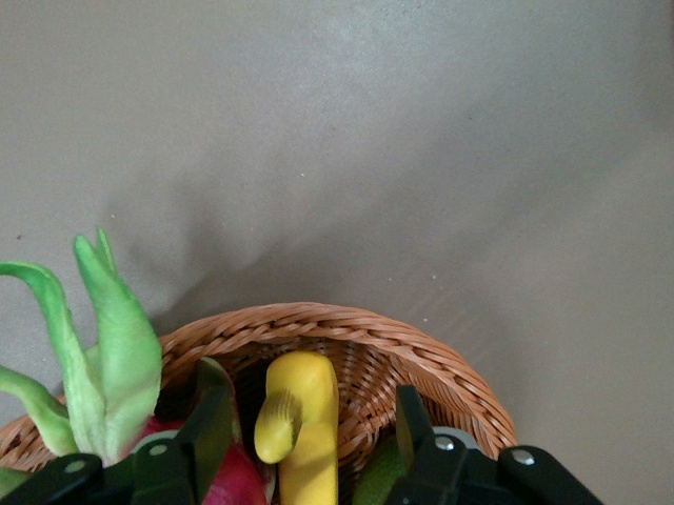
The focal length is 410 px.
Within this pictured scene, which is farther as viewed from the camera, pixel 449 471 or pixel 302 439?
pixel 302 439

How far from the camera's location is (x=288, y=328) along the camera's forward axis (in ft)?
0.612

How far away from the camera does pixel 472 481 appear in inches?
4.03

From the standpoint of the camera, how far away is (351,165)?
241 mm

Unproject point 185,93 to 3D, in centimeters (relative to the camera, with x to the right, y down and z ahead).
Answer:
(-8.5, -9.0, 22.5)

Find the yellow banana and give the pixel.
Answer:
(305, 421)

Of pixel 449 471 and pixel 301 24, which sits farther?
pixel 301 24

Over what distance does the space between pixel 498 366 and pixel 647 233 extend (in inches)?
5.21

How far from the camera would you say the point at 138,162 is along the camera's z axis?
229 mm

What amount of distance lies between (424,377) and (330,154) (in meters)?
0.137

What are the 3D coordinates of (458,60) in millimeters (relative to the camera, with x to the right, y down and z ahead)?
(69, -113, 236)

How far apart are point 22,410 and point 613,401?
15.39 inches

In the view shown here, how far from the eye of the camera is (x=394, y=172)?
24.4 centimetres

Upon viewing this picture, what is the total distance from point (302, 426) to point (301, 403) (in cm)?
2.3

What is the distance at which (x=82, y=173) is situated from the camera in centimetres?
22.7

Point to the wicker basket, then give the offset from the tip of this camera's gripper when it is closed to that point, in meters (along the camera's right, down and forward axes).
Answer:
(349,321), offset (0.015, -0.029, 0.025)

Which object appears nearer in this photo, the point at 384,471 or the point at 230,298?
the point at 384,471

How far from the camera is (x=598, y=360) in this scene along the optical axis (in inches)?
11.10

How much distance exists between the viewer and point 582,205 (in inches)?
10.23
